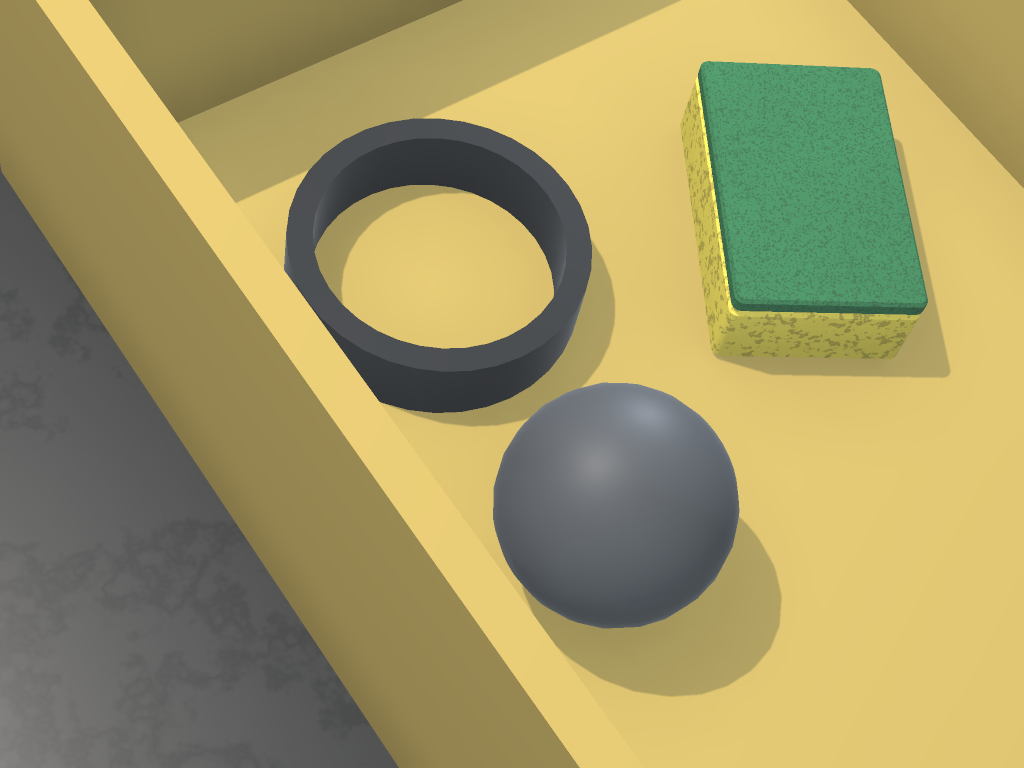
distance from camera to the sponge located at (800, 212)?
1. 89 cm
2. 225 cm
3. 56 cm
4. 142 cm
3.
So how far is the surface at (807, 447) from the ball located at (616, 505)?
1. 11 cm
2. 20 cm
1.
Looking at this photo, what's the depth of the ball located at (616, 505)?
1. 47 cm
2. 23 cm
1.
